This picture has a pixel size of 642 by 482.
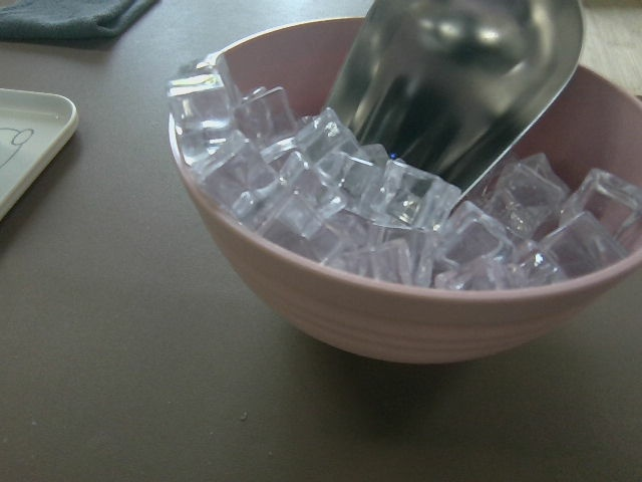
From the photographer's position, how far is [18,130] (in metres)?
0.343

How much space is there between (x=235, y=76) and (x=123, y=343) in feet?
0.473

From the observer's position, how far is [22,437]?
0.687 feet

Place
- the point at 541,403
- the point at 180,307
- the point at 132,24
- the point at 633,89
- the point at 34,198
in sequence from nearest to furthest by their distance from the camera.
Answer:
the point at 541,403
the point at 180,307
the point at 34,198
the point at 633,89
the point at 132,24

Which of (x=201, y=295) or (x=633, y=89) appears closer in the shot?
(x=201, y=295)

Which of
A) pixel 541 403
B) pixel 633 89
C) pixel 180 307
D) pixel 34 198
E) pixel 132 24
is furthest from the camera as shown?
pixel 132 24

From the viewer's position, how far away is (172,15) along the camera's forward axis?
457 mm

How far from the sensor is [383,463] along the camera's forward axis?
201 millimetres

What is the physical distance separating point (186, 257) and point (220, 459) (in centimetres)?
11.5

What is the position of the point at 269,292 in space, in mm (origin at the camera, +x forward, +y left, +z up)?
(159, 18, -17)

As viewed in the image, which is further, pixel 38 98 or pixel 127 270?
pixel 38 98

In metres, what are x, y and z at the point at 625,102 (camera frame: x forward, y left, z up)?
(0.195, -0.128, 0.059)

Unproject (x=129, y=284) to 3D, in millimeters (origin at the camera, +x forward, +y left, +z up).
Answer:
(260, 107, -23)

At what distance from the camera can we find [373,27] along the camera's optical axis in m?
0.235

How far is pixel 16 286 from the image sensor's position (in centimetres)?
26.0

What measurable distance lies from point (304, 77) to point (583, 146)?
14.1 centimetres

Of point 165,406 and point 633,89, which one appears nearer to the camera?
point 165,406

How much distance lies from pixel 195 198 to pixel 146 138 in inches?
8.45

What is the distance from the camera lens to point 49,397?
221mm

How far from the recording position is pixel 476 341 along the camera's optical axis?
0.470 feet

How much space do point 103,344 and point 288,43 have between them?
0.180 metres

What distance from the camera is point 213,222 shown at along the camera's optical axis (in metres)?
0.151

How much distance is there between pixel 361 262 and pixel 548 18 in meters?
0.145
